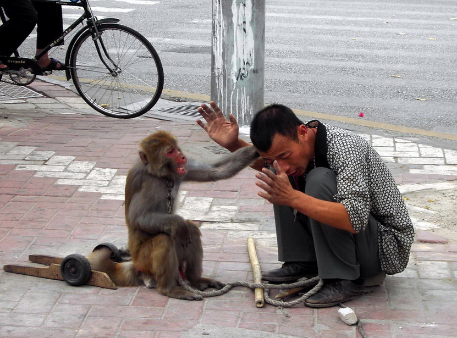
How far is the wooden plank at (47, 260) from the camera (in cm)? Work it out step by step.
Endpoints: (28, 258), (61, 261)
Actual size ≈ 19.5 cm
Apparent size = √((61 − 28)² + (261 − 258)²) = 33 px
Focal length ≈ 690 px
Depth = focal length × actual size / apparent size = 690 × 19.5 / 33 = 407.7 cm
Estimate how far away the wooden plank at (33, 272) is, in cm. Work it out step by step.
Endpoints: (3, 266), (60, 273)
Actual size ≈ 32.0 cm
Apparent size = √((60 − 3)² + (273 − 266)²) = 57 px
Depth = focal length × actual size / apparent size = 690 × 32.0 / 57 = 387.4 cm
